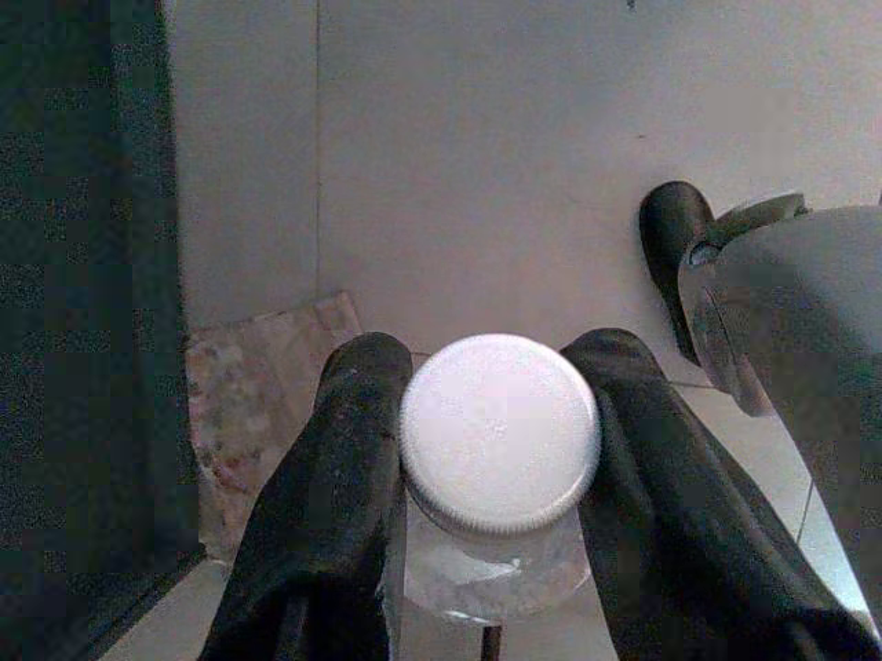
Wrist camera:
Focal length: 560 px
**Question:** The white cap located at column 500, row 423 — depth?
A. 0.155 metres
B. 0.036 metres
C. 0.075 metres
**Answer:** C.

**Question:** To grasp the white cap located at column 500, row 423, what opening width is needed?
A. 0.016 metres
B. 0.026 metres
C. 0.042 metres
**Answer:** B.

